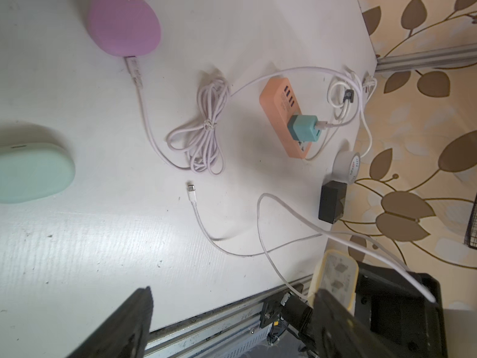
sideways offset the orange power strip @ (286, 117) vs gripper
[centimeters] 9.2 centimeters right.
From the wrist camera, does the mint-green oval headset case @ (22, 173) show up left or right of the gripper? Left.
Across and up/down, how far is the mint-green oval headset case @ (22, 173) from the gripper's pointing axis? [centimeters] 15.5 centimeters left, then 2.6 centimeters up.
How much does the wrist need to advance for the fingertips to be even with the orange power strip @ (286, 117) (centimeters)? 29.9 centimeters.
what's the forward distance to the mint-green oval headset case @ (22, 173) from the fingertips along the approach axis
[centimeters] 7.5 centimeters.
